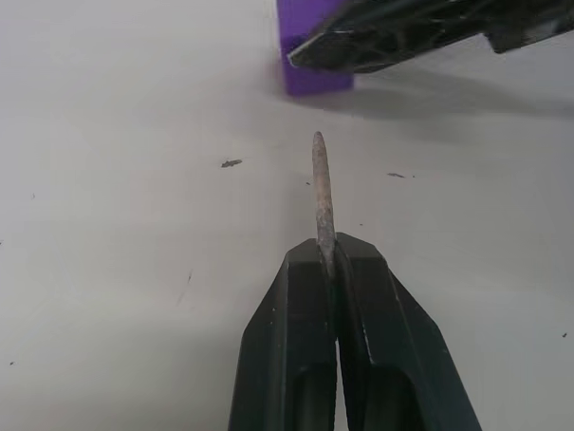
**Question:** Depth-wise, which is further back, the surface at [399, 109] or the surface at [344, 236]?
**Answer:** the surface at [399, 109]

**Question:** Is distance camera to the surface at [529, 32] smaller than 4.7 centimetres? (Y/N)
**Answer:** N

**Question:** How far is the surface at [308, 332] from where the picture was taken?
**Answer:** around 6.2 centimetres

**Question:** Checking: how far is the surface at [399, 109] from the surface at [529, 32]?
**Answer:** around 4.8 centimetres

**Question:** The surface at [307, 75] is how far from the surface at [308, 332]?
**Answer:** around 10.8 centimetres

